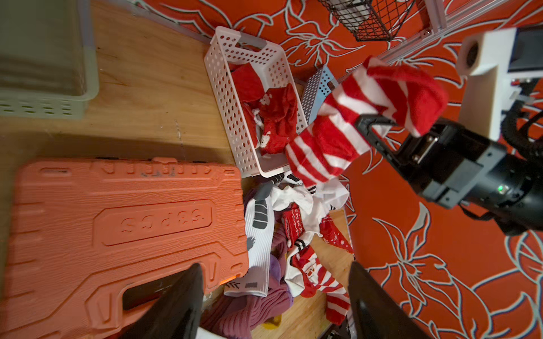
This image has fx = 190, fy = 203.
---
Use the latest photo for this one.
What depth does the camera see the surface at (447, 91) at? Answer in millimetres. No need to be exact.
575
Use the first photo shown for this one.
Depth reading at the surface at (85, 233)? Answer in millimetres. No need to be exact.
211
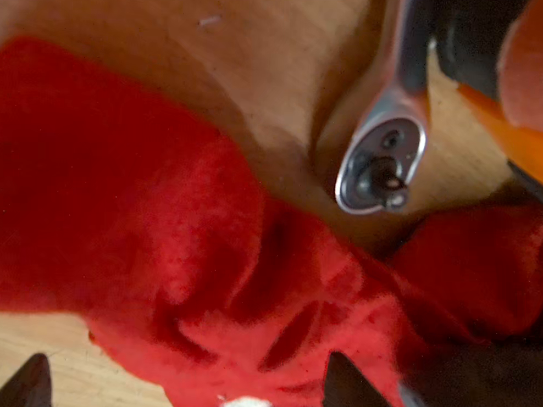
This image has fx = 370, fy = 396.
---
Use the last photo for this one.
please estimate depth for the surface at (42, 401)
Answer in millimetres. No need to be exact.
86
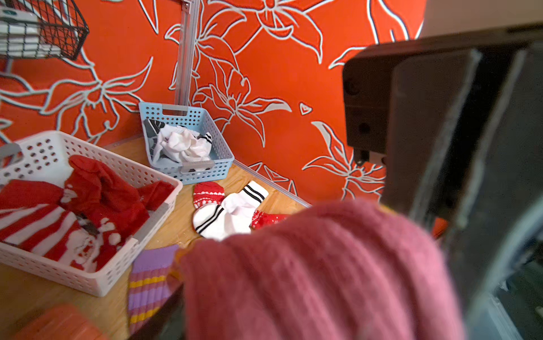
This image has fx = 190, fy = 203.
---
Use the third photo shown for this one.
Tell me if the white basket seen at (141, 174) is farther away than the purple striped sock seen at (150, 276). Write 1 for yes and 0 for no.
1
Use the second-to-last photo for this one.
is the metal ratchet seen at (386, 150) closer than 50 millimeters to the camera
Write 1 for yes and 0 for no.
0
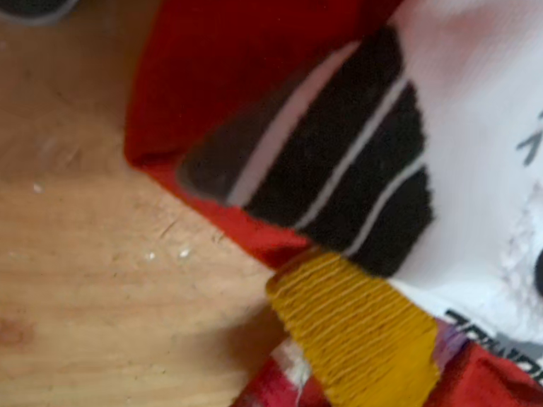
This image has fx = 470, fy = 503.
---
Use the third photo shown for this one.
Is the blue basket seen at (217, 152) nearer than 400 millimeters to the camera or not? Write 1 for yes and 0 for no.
0
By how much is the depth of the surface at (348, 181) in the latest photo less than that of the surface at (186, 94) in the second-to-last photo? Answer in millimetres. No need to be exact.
626
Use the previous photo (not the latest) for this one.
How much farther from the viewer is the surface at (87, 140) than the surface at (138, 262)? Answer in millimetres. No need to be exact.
155
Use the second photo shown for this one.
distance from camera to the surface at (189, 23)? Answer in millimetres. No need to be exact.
82
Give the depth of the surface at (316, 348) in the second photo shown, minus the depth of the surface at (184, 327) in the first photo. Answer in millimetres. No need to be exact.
39
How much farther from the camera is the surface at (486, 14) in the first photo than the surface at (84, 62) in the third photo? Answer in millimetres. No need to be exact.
84
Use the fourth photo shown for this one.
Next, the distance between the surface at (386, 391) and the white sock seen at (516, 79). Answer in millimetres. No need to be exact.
93
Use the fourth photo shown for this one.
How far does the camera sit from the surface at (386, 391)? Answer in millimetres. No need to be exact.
142
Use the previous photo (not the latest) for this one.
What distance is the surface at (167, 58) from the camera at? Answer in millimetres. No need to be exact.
613
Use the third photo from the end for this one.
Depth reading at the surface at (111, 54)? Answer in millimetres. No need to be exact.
79
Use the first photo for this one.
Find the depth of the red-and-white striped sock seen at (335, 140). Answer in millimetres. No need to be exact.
225
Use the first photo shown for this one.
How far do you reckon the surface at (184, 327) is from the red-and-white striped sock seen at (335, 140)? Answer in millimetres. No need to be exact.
203
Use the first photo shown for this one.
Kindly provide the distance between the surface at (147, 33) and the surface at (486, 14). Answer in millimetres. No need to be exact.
841
